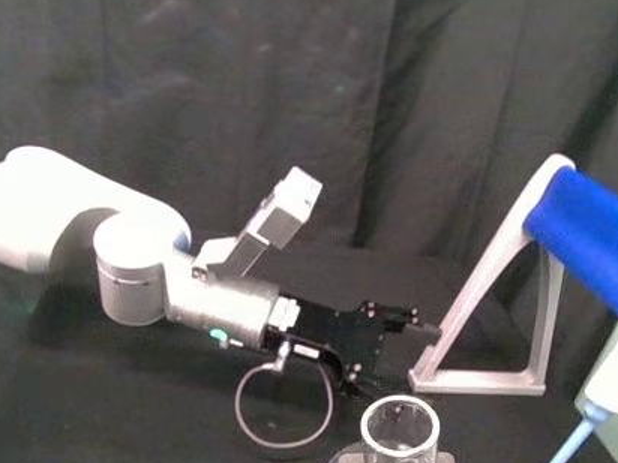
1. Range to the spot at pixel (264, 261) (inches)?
34.0 in
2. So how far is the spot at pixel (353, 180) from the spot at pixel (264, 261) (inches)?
7.4 in
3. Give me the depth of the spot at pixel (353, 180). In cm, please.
92.1 cm
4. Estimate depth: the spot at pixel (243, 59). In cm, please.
84.0 cm
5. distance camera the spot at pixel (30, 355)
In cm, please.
58.4 cm
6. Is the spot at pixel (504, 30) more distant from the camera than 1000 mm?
no
